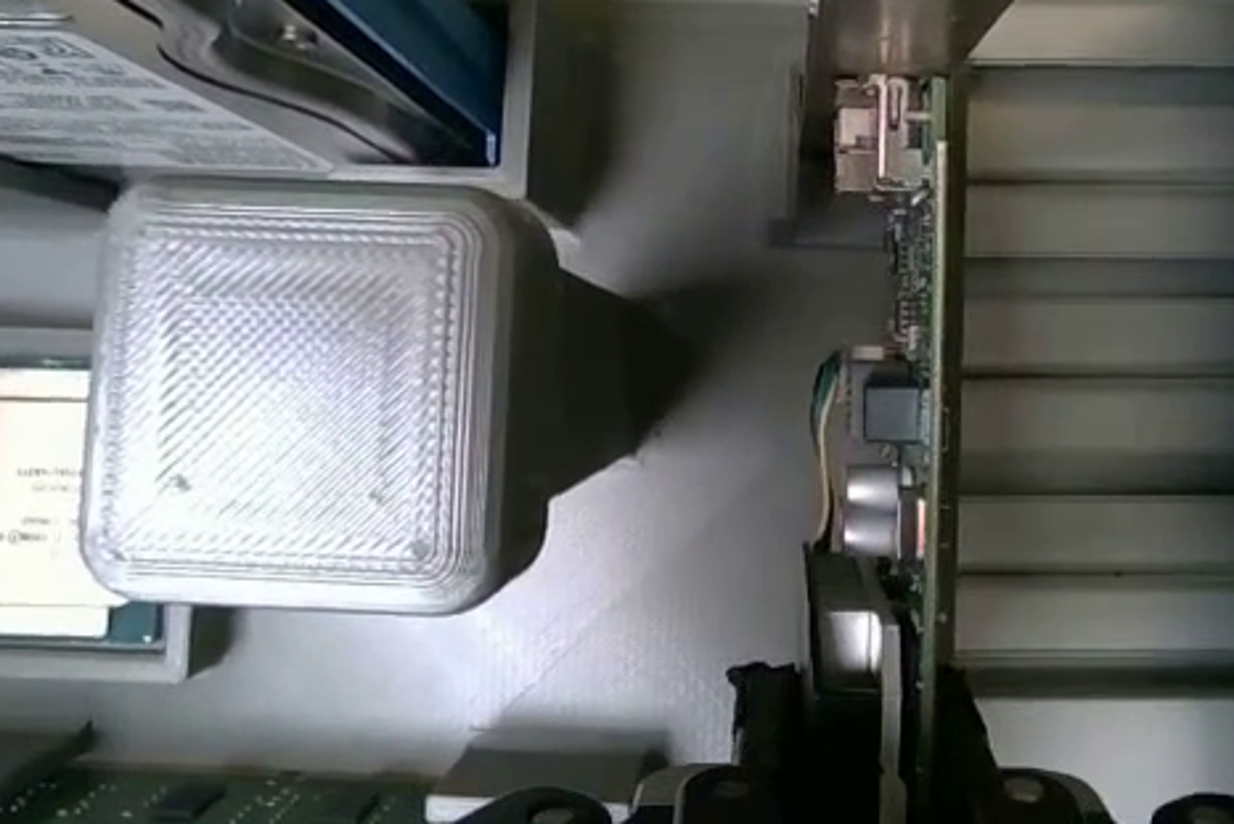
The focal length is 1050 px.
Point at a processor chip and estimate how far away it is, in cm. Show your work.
Position in the image: (3, 457)
Edge pixels: (22, 398), (22, 605)
Apparent size = 605 − 398 = 207 px
Actual size ≈ 3.8 cm
Depth = focal length × actual size / apparent size = 1050 × 3.8 / 207 = 19.3 cm
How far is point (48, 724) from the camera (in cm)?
20.2
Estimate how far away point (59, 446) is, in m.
0.191
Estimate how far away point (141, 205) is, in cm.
6.8
